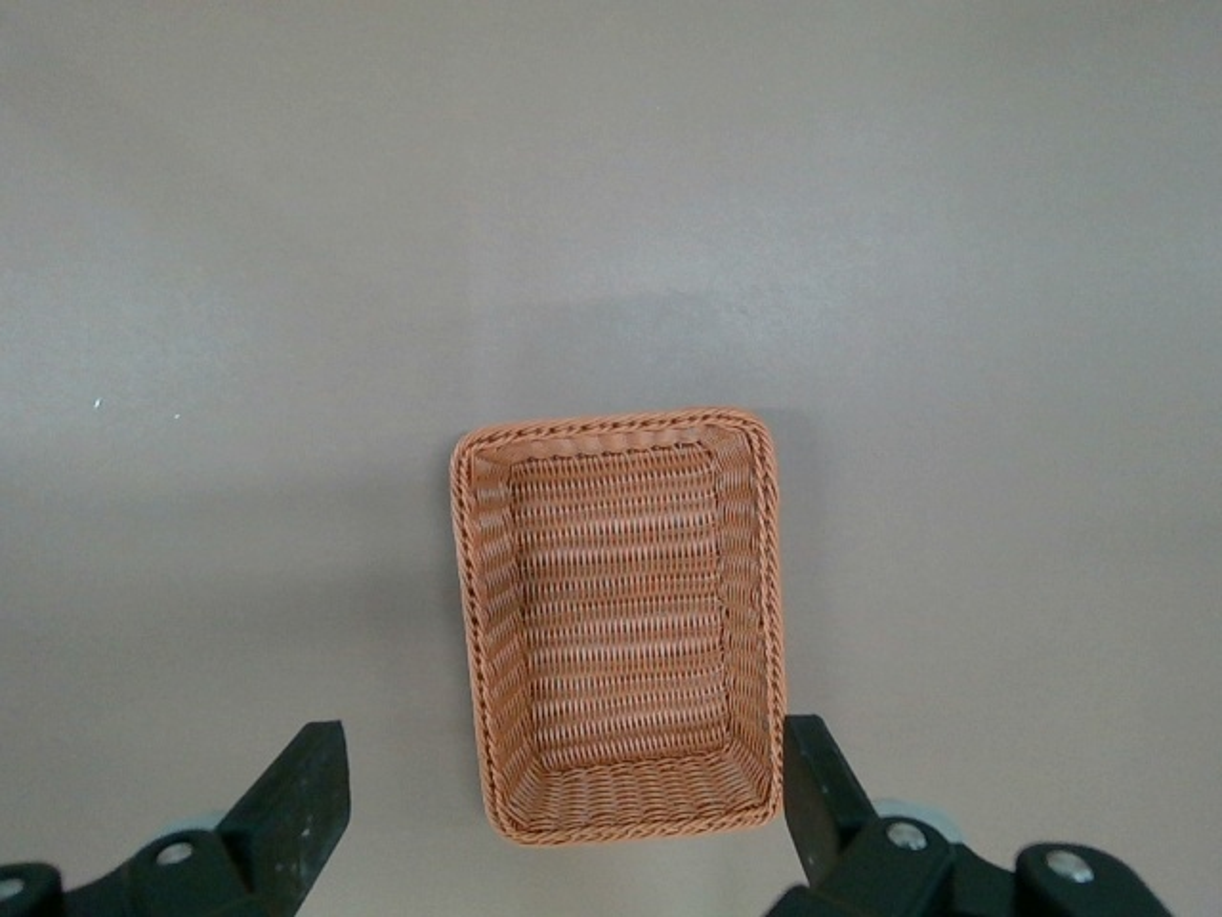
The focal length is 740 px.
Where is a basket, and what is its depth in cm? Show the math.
Location: (617, 535)
Edges: (609, 417), (640, 836)
Apparent size = √((640 - 609)² + (836 - 417)²) = 420 px
Real size ≈ 32.3 cm
Depth = focal length × real size / apparent size = 740 × 32.3 / 420 = 56.9 cm
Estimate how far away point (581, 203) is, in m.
0.58
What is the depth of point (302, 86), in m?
0.57
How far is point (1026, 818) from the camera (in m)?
0.65
